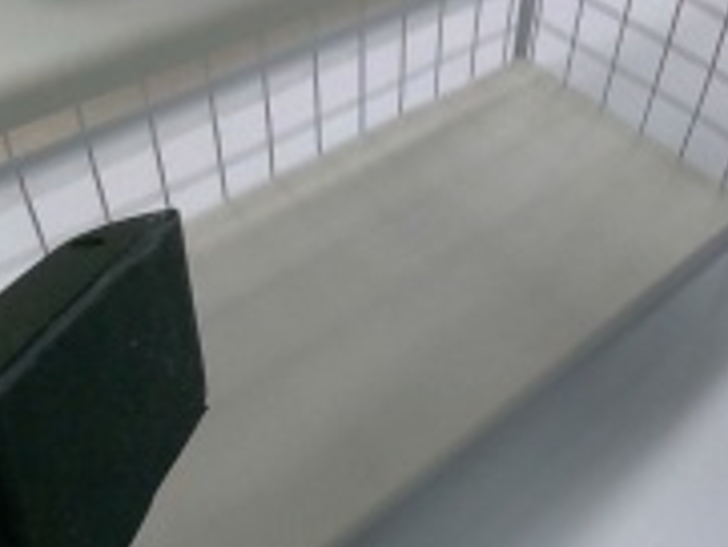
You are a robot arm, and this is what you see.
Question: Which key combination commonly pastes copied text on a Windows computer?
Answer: Ctrl+V

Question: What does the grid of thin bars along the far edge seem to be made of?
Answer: It seems to be made of metal wire.

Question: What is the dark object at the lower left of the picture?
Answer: It looks like part of the gripper holding or carrying the camera.

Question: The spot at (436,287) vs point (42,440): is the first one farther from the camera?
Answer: yep

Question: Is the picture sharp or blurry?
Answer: It is rather blurry, with soft edges and little fine detail.

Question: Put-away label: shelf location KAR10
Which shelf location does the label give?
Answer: KAR10

